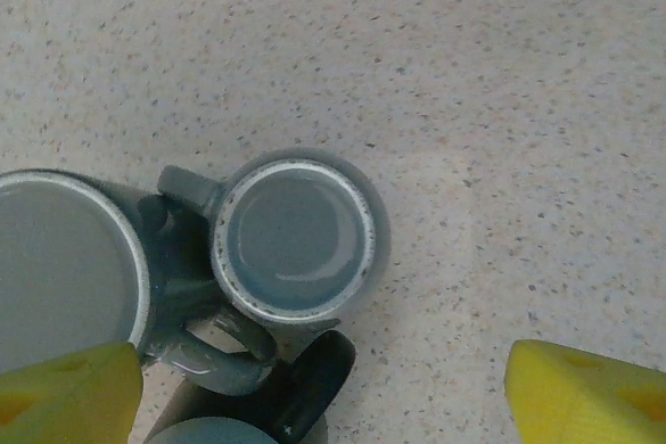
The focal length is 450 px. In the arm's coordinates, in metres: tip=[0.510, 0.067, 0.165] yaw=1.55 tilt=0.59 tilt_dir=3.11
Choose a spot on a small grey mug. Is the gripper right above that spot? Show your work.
Small grey mug: at (294, 243)
Spot straight below the gripper: (321, 327)
Gap right in the picture ≈ -0.009 m
Gap up in the picture ≈ 0.027 m
Picture right, in the arm's axes = (cos(yaw), sin(yaw)) = (cos(1.55), sin(1.55)) = (0.021, 1.000)
Picture up, in the arm's axes = (-sin(yaw), cos(yaw)) = (-1.000, 0.021)
Move = gap right × picture right + gap up × picture up = -0.009 × (0.021, 1.000) + 0.027 × (-1.000, 0.021) = (-0.027, -0.008) m
New position = tip + move = (0.510, 0.067) + (-0.027, -0.008) = (0.483, 0.059) m
Length of the move = √((-0.027)² + (-0.008)²) = 0.028 m
Lined up (within 0.02 m)? 0.028 ≥ 0.02, so no
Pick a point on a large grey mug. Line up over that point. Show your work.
Large grey mug: at (42, 274)
Spot straight below the gripper: (321, 327)
Gap right in the picture ≈ -0.085 m
Gap up in the picture ≈ 0.017 m
Picture right, in the arm's axes = (cos(yaw), sin(yaw)) = (cos(1.55), sin(1.55)) = (0.021, 1.000)
Picture up, in the arm's axes = (-sin(yaw), cos(yaw)) = (-1.000, 0.021)
Move = gap right × picture right + gap up × picture up = -0.085 × (0.021, 1.000) + 0.017 × (-1.000, 0.021) = (-0.019, -0.085) m
New position = tip + move = (0.510, 0.067) + (-0.019, -0.085) = (0.491, -0.018) m
Length of the move = √((-0.019)² + (-0.085)²) = 0.087 m
Lined up to begin with (within 0.02 m)? 0.087 ≥ 0.02, so no
